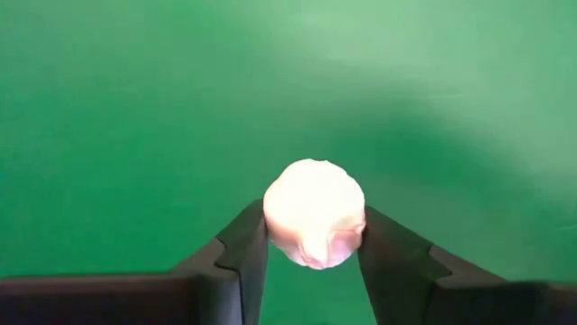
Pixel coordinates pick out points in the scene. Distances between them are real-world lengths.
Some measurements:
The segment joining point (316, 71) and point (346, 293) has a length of 0.15 m.
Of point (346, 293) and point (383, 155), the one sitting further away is point (346, 293).
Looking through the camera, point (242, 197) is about 0.20 m away.
